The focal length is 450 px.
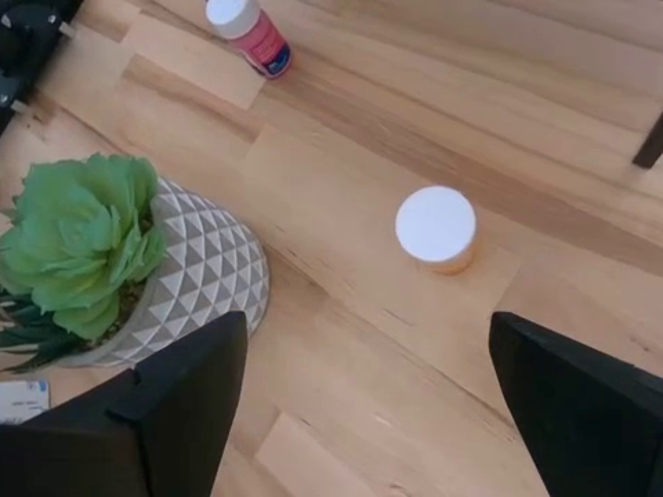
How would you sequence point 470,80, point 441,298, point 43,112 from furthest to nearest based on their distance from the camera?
point 43,112 → point 470,80 → point 441,298

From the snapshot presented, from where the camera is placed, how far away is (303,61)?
1.312 ft

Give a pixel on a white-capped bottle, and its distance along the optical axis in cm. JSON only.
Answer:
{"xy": [434, 231], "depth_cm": 25.6}

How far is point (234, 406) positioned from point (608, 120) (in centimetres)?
31.2

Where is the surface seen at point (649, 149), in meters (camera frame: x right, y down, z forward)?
(0.188, -0.058, 0.263)

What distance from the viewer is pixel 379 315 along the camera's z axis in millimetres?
326

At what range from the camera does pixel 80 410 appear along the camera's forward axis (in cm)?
6.0

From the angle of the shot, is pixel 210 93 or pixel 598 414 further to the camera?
pixel 210 93

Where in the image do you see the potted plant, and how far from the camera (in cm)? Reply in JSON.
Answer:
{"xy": [113, 262], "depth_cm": 23.1}

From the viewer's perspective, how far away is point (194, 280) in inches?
10.65

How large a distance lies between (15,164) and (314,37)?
381 mm

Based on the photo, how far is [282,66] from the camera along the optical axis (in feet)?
1.302

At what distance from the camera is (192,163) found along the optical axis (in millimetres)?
421

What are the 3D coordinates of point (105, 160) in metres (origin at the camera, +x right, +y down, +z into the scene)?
(-0.124, -0.048, 0.246)

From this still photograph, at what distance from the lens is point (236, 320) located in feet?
0.329

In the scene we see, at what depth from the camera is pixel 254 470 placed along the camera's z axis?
0.334 meters

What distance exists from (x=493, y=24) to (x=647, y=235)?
0.623 ft

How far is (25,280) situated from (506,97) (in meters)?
0.326

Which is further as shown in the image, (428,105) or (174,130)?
(174,130)
